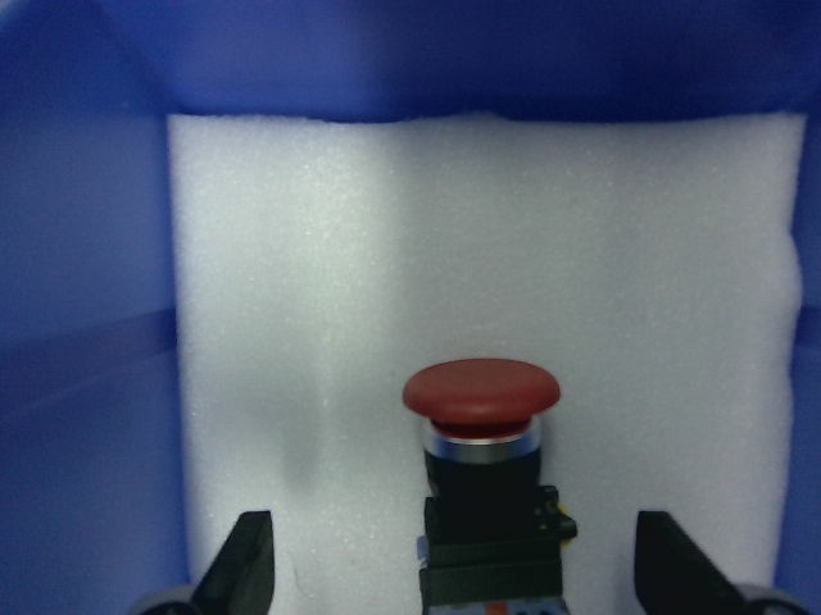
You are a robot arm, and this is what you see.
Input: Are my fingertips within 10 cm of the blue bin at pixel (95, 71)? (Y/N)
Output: N
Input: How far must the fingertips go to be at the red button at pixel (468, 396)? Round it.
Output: 4 cm
